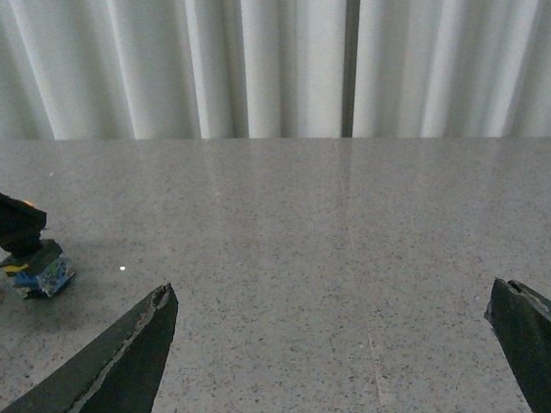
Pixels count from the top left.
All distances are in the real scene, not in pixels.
line length the spot at pixel 170,37 to the spot at pixel 387,99:
380 millimetres
the spot at pixel 290,289 z distance from camera:
342 millimetres
Euclidean distance the spot at pixel 298,114 to the spot at pixel 546,289:
485 millimetres
distance camera to the spot at pixel 298,114:
704 millimetres
range the spot at pixel 290,289 to the spot at pixel 466,91:
523 millimetres
nearest to cam (the spot at pixel 252,34|the spot at pixel 546,289):
the spot at pixel 546,289
